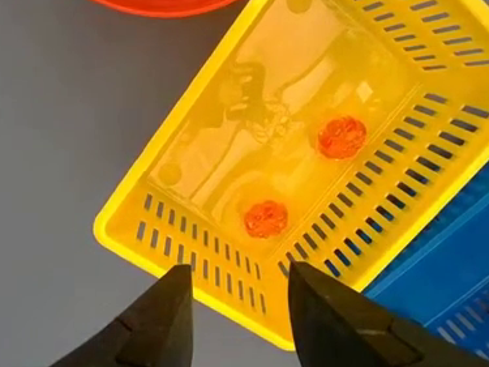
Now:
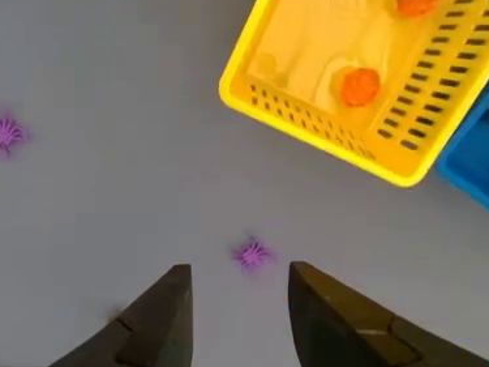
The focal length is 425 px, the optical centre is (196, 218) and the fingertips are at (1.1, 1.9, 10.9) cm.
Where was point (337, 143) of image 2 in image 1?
[224, 291]
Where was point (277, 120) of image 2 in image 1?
[156, 268]
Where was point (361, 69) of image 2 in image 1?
[270, 202]
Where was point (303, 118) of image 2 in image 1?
[195, 249]
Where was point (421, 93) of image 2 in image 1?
[329, 238]
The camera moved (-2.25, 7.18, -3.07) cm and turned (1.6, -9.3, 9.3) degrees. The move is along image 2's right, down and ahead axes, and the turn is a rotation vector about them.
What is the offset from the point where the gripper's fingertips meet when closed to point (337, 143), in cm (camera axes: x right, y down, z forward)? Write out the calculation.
Same point in image 1: (224, 291)
Lens distortion: small
Corrected for the turn = (224, 291) rotated by (-1.6, 9.3, -9.3) degrees = (308, 294)
Disparity in y = 294 - 143 = 151 px
Pixels from centre = 294 - 218 = 76 px
Depth = (focal length * move down - pixels from centre * move ahead) / disparity = (425 * 7.18 - 76 * (-3.07)) / 151 = (3051.5 - (-233.32)) / 151 = 3284.82 / 151 = 21.8 cm
Right of the camera = (x - centre x) * depth / focal length = (337 - 196) * 21.8 / 425 = 7.2 cm
Down from the camera = (y - centre y) * depth / focal length = (143 - 218) * 21.8 / 425 = -3.8 cm
From the fingertips = (right, down, depth) - fingertips = (7.2, -3.8, 21.8) - (1.1, 1.9, 10.9) = (6.1, -5.7, 10.9) cm
Between the fingers? no
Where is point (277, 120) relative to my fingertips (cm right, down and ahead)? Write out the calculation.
Same point in image 1: (156, 268)
Lens distortion: small
Corrected for the turn = (156, 268) rotated by (-1.6, 9.3, -9.3) degrees = (234, 280)
Disparity in y = 280 - 120 = 160 px
Pixels from centre = 280 - 218 = 62 px
Depth = (focal length * move down - pixels from centre * move ahead) / disparity = (425 * 7.18 - 62 * (-3.07)) / 160 = (3051.5 - (-190.34)) / 160 = 3241.84 / 160 = 20.3 cm
Right of the camera = (x - centre x) * depth / focal length = (277 - 196) * 20.3 / 425 = 3.9 cm
Down from the camera = (y - centre y) * depth / focal length = (120 - 218) * 20.3 / 425 = -4.7 cm
From the fingertips = (right, down, depth) - fingertips = (3.9, -4.7, 20.3) - (1.1, 1.9, 10.9) = (2.8, -6.6, 9.4) cm
Between the fingers? no
